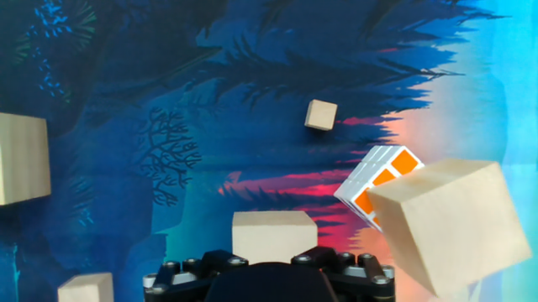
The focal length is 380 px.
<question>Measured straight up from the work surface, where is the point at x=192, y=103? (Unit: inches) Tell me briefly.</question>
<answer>Its height is 0.0 inches.</answer>
